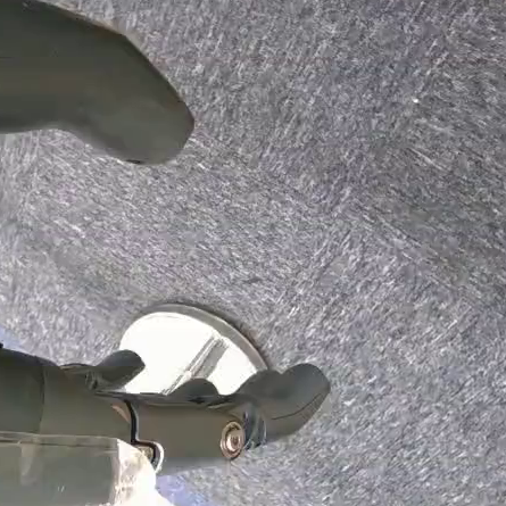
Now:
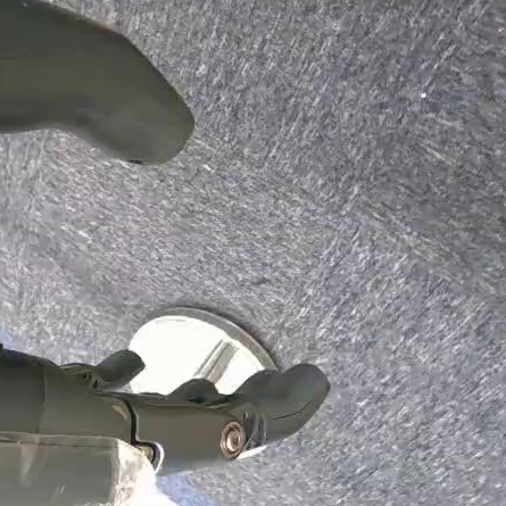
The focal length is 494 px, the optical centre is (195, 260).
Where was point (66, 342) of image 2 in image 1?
[58, 336]
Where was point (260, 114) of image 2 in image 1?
[255, 114]
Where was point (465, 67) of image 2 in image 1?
[457, 74]
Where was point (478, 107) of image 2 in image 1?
[469, 114]
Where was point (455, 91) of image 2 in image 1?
[447, 97]
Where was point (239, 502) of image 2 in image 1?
[227, 496]
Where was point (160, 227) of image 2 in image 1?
[154, 224]
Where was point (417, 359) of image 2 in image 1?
[405, 361]
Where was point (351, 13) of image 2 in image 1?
[347, 17]
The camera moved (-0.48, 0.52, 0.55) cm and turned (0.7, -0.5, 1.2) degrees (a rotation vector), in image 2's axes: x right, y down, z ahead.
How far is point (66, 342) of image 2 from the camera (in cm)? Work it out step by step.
Match in image 1: (58, 336)
Lens distortion: small
With the camera's turn undone = (58, 336) rotated by (-0.7, 0.5, -1.2) degrees = (64, 345)
Parallax in y = 345 - 342 = 3 px, too small to triangulate
Depth by eye ≈ 108.9 cm
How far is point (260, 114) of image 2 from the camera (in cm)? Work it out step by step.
Match in image 1: (255, 114)
Lens distortion: small
With the camera's turn undone = (255, 114) rotated by (-0.7, 0.5, -1.2) degrees = (256, 119)
Parallax in y = 119 - 114 = 5 px, too small to triangulate
Depth by eye ≈ 64.7 cm
